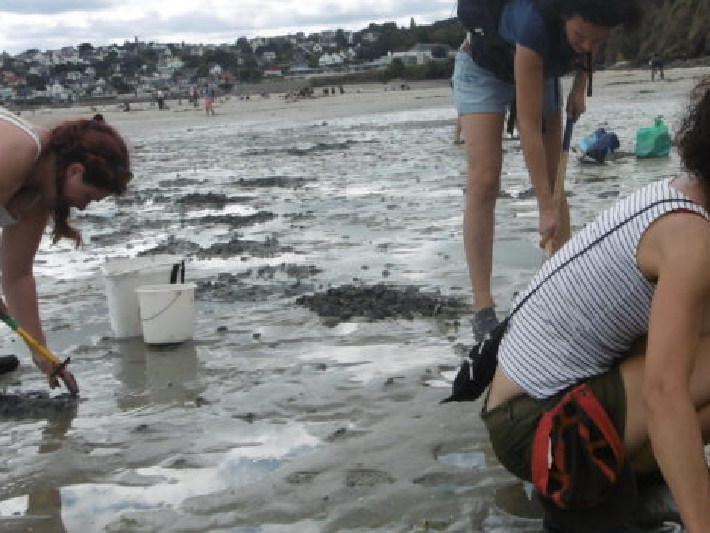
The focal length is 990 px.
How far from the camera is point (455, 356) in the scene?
4425mm

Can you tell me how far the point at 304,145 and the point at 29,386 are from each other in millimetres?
16368

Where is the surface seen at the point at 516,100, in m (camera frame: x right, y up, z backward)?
(0.72, 0.74, -4.33)

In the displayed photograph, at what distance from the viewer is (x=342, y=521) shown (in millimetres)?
2926

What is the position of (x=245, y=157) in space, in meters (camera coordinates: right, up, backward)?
(-1.98, 2.05, -18.84)

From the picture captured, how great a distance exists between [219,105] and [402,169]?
51.8 metres

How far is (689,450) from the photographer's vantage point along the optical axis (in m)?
2.10

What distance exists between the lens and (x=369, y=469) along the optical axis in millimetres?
3268

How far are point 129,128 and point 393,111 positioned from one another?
10.9 meters

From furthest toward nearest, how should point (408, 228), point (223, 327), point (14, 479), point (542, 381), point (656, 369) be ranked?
point (408, 228), point (223, 327), point (14, 479), point (542, 381), point (656, 369)

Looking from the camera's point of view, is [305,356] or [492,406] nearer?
[492,406]

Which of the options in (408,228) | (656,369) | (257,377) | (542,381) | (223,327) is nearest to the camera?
(656,369)

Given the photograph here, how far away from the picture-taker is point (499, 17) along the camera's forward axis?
4.39 metres

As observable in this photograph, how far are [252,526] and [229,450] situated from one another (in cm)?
66

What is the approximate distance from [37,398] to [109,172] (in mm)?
1085

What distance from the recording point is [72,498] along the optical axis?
337 centimetres

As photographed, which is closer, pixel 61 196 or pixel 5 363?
pixel 61 196

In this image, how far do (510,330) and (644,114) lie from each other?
63.4 feet

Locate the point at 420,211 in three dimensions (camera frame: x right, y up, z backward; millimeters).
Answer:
(615, 502, -9035)

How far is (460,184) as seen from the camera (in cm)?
1090

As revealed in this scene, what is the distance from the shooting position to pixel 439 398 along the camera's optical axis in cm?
389

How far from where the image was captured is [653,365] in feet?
6.99

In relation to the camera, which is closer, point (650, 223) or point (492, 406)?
point (650, 223)
